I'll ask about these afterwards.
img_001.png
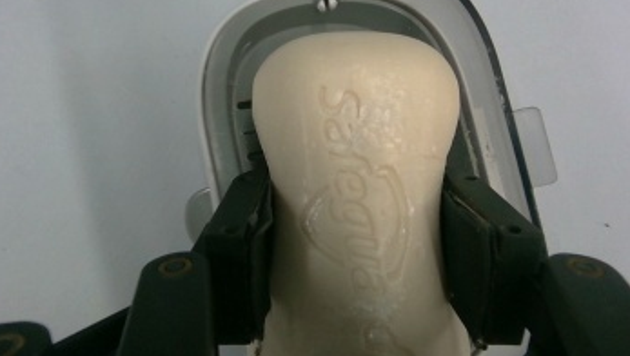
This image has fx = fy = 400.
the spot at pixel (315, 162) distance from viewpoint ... 85 mm
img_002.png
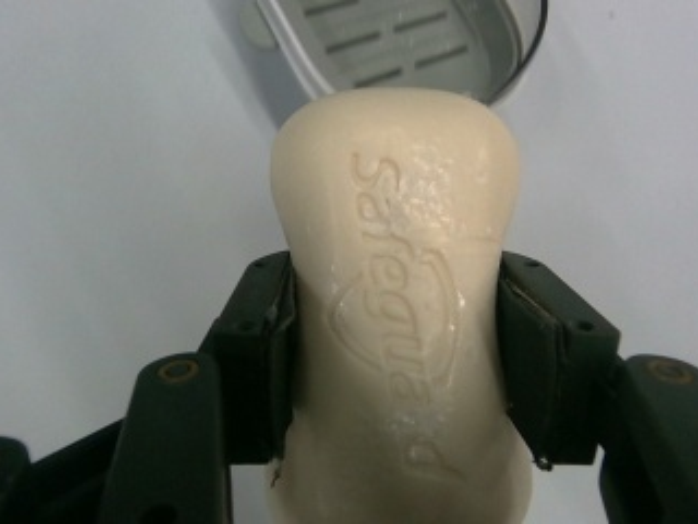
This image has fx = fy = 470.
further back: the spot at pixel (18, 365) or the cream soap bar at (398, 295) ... the spot at pixel (18, 365)
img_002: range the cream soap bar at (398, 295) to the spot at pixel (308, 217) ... 22 mm
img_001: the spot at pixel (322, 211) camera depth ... 84 mm
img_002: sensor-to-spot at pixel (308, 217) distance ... 87 mm
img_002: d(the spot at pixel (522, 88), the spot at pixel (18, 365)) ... 246 mm
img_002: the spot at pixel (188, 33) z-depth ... 210 mm
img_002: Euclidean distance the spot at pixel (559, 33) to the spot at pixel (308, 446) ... 219 mm
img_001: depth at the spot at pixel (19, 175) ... 155 mm
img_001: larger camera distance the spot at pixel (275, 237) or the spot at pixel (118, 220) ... the spot at pixel (118, 220)
